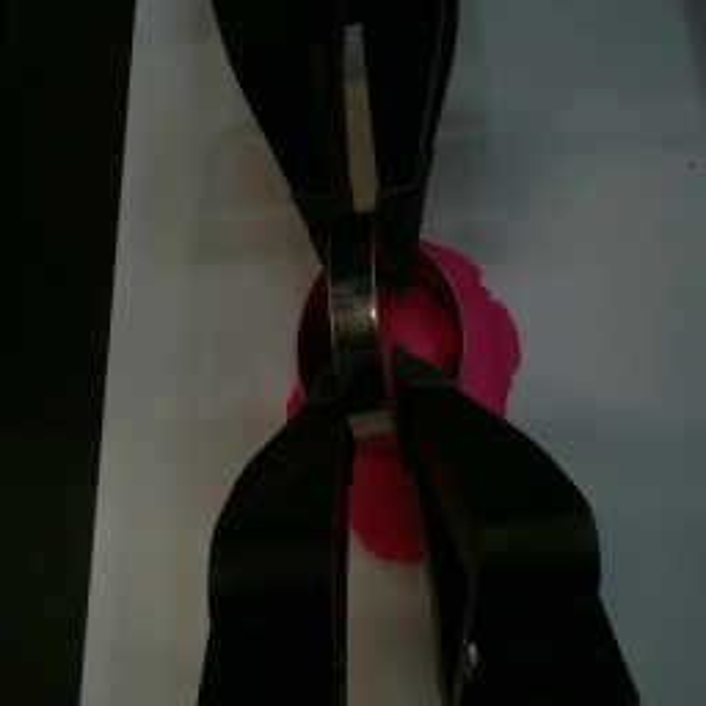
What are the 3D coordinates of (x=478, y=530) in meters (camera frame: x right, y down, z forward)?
(0.022, 0.023, 0.074)

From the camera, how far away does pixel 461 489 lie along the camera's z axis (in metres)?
0.08

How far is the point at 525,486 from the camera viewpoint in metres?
0.08

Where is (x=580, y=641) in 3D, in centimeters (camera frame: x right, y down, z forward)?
(3.6, 3.3, 6.6)

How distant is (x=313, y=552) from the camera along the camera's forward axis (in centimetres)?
7.1

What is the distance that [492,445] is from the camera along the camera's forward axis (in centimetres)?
9.4

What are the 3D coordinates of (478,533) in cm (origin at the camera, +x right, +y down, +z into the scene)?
(2.2, 2.3, 7.4)

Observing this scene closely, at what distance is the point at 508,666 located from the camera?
0.07 metres

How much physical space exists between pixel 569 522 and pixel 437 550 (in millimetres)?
45

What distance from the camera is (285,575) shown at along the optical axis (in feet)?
0.23

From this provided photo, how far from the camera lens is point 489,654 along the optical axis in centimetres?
7.2

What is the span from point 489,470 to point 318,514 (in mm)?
35

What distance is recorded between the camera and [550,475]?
3.21 inches

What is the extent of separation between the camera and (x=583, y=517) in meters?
0.07
